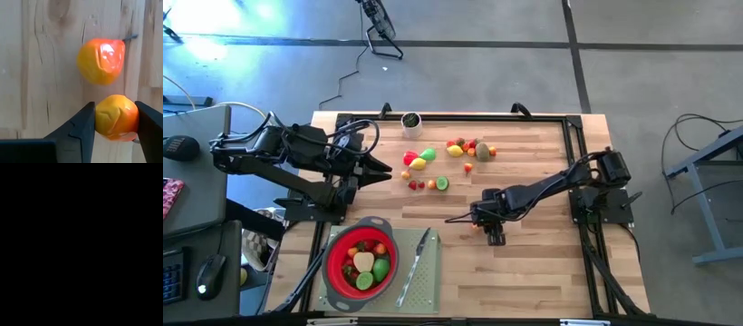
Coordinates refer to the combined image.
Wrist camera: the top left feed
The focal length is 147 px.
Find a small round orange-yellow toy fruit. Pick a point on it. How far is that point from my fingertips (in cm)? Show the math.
Where the fingertips would meet: at (117, 106), depth ~ 10.9 cm
Small round orange-yellow toy fruit: at (117, 117), depth ~ 8.9 cm
Forward = object depth - fingertip depth = 8.9 - 10.9 = -2.0 cm
Right of the fingertips ~ -0.2 cm
Down from the fingertips ~ 0.3 cm
Total distance = sqrt(forward**2 + right**2 + down**2) = sqrt((-2.0)**2 + (-0.2)**2 + 0.3**2) = 2.0 cm
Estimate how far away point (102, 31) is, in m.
0.114
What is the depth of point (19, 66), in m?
0.116
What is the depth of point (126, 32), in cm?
11.4
